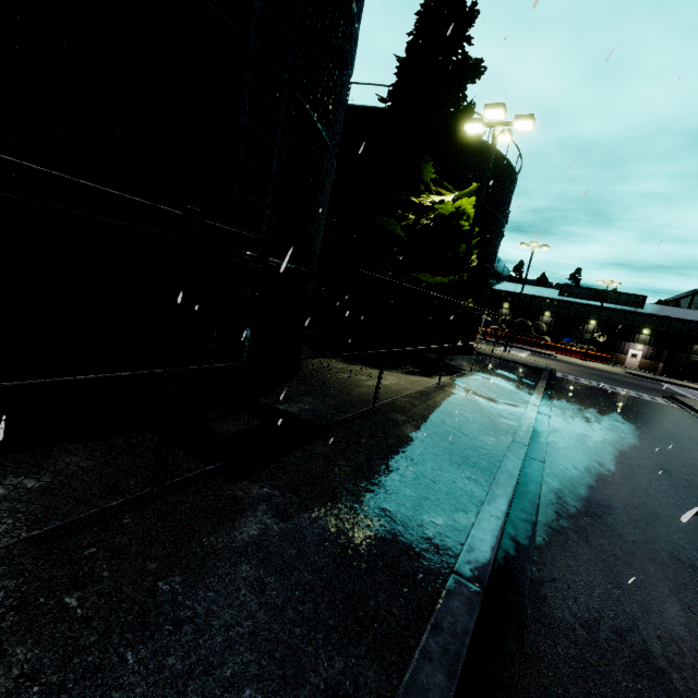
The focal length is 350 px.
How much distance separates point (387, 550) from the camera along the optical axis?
167 inches

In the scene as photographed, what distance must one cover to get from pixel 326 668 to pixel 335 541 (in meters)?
1.26

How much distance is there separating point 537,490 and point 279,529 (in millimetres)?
4670

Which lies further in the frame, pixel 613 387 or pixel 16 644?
pixel 613 387

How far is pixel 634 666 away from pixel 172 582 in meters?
4.25

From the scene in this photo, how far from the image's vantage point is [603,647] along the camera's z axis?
332cm

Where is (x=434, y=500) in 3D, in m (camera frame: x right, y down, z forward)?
(1.38, 2.44, 5.63)

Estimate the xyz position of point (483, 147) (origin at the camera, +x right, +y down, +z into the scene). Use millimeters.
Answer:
(7538, -11261, 19531)

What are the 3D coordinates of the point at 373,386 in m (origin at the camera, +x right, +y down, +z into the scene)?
(0.75, 1.15, 10.67)

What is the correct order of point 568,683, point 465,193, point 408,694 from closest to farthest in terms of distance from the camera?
point 408,694 → point 568,683 → point 465,193

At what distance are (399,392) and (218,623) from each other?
8.22 metres

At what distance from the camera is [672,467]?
9164 millimetres

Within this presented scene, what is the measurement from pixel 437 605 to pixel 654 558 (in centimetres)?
406

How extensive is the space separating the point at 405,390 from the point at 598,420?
779 centimetres

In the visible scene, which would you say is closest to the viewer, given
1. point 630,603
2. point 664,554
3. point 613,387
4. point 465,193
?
point 630,603

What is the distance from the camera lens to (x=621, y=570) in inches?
177

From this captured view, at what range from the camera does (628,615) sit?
12.4 feet

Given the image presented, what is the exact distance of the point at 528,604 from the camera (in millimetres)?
3646

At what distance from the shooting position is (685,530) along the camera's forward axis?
5914 mm

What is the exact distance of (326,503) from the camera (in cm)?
454

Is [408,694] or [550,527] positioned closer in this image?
[408,694]

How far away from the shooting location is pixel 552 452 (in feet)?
27.7

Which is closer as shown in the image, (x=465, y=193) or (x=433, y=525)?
(x=433, y=525)
